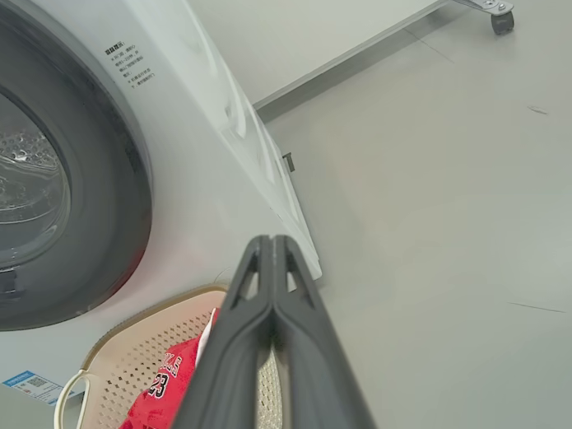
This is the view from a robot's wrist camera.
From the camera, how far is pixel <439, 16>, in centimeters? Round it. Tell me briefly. In this image, the depth of pixel <439, 16> is roughly 110 cm.
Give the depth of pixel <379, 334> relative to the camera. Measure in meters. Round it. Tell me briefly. The estimated depth of pixel <379, 334> from the camera is 0.56 m.
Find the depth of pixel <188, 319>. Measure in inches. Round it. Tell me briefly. Pixel <188, 319> sits 23 in from the camera.
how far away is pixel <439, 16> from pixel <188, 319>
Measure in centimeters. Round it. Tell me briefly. In the real scene, pixel <188, 319> and pixel <439, 16> are separated by 101 cm, point to point.
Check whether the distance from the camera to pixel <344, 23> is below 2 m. yes
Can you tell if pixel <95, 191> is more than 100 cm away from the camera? no
